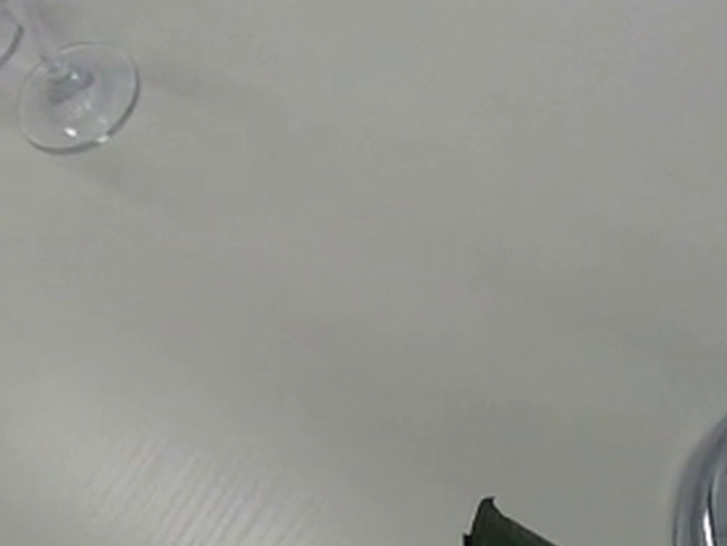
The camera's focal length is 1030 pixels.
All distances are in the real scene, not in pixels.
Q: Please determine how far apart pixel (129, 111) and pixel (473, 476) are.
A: 26.3 cm
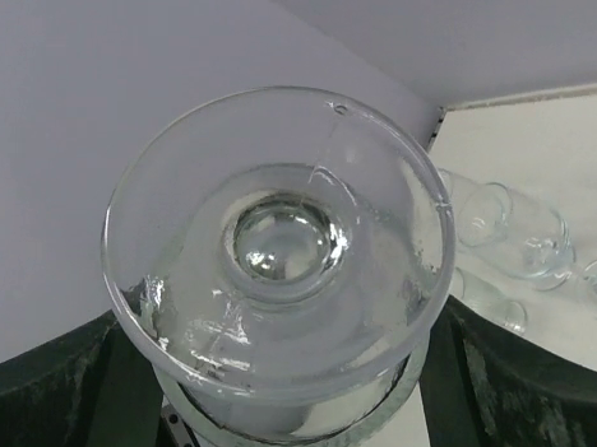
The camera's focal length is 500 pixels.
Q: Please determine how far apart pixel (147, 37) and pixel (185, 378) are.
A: 75.0 cm
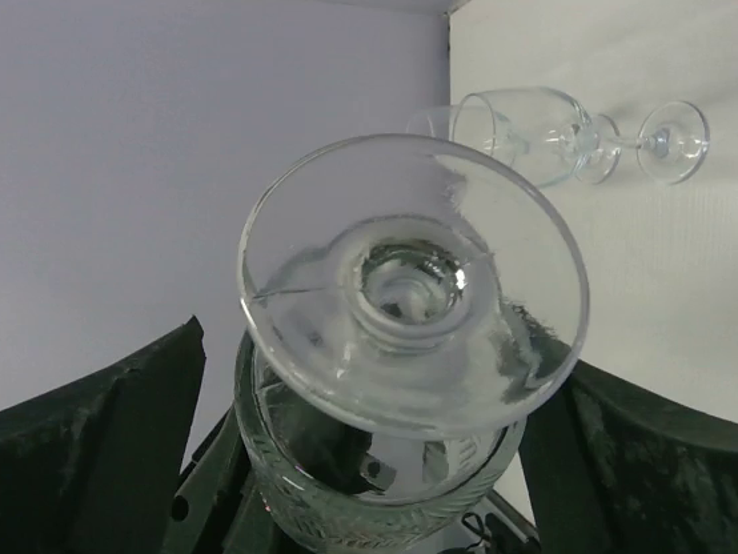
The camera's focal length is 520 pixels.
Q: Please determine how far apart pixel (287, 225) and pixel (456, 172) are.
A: 3.6 cm
